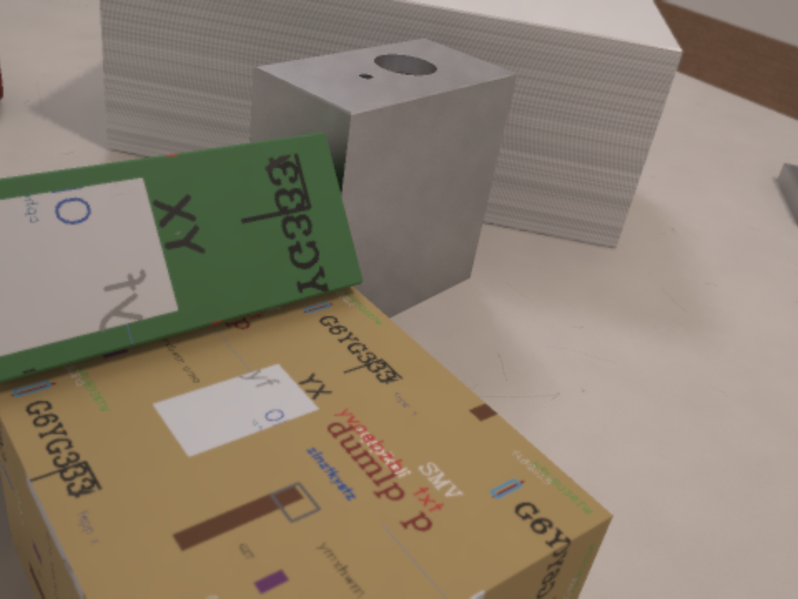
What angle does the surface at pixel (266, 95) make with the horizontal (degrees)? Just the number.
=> 90
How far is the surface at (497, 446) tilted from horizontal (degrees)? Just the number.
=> 0
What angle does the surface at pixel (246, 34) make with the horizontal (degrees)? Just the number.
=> 90
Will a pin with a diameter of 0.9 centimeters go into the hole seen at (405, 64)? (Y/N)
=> Y
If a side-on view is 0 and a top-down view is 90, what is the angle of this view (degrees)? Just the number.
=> 33
